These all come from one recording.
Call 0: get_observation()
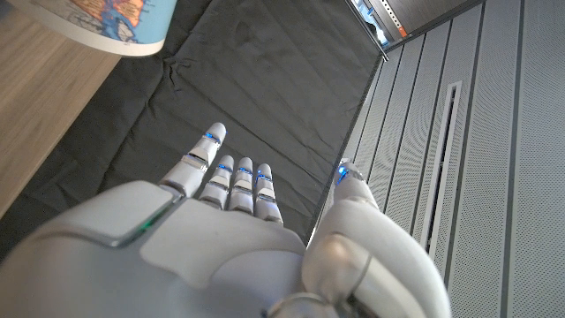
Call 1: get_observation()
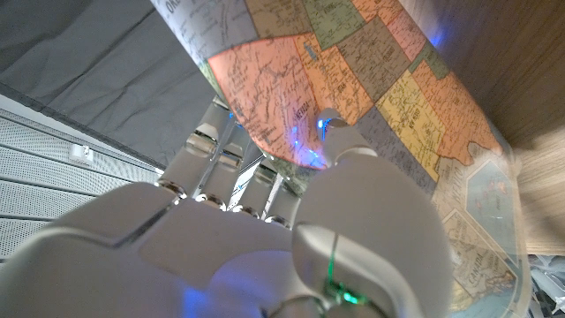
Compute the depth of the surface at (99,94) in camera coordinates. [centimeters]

Roughly 60.9cm.

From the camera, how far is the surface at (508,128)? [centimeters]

Roughly 30.3cm.

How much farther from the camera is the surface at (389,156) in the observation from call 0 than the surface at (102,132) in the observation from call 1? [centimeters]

87.1cm.

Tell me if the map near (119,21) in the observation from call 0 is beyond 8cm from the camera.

Yes.

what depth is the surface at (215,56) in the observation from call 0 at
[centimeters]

Roughly 63.9cm.

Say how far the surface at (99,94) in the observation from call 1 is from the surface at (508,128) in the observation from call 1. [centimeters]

Roughly 97.5cm.

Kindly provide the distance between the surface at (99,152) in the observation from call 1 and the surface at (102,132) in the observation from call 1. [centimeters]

Roughly 108.4cm.

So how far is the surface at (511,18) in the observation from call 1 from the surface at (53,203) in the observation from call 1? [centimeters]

Roughly 178.1cm.

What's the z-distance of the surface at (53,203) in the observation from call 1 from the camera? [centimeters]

Roughly 108.5cm.

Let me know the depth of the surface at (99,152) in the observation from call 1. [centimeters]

Roughly 148.9cm.

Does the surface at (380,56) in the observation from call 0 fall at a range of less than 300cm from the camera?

Yes.

